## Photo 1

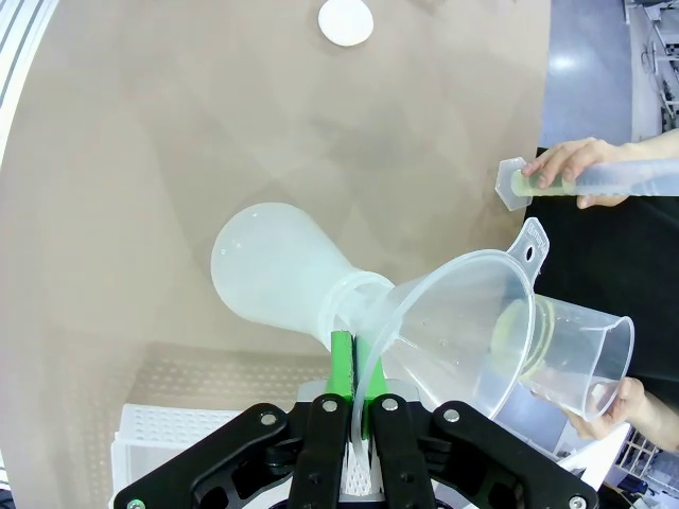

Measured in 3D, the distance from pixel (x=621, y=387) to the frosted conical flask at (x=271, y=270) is 13.6 in.
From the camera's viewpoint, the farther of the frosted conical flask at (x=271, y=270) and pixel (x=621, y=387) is pixel (x=621, y=387).
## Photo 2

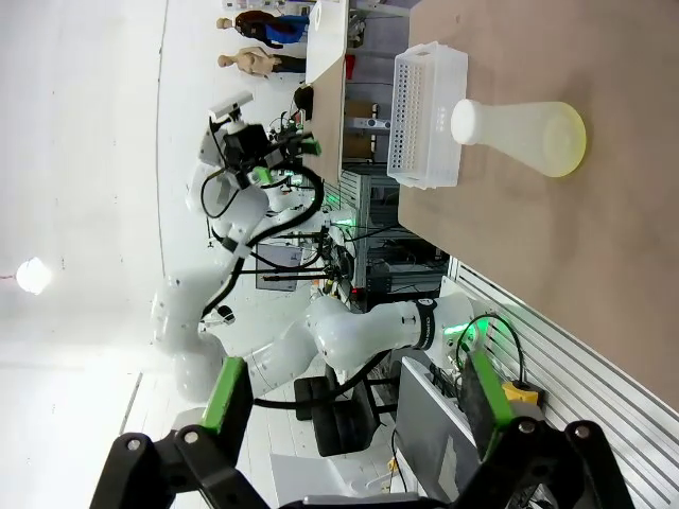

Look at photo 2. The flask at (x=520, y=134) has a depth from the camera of 15.2 in.
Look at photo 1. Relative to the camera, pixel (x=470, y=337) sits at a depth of 6.5 in.
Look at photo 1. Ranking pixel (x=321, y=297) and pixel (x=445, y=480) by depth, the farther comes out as pixel (x=321, y=297).
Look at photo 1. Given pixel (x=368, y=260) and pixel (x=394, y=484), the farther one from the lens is pixel (x=368, y=260).
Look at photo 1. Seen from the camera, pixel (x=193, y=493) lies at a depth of 2.8 in.
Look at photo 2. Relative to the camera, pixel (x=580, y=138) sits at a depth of 16.4 in.
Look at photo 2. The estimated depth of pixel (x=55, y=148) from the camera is 148.5 in.
